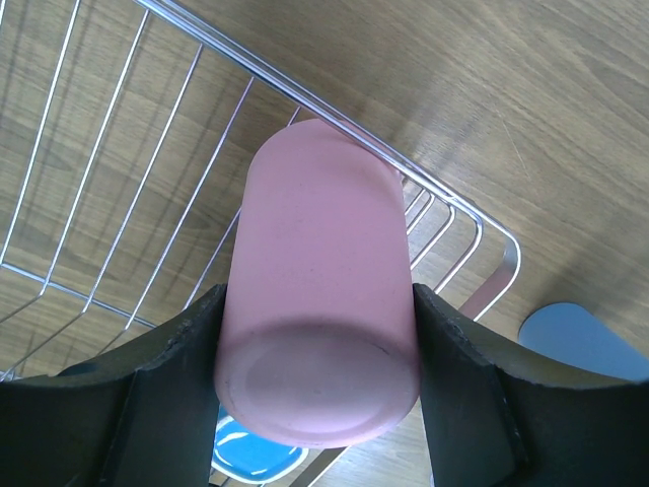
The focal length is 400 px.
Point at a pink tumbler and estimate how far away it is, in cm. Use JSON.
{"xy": [319, 274], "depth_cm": 11.0}
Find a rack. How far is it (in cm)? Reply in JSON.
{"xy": [122, 203], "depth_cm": 27.8}
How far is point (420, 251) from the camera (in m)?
0.305
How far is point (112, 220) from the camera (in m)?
0.284
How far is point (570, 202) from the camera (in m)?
0.289
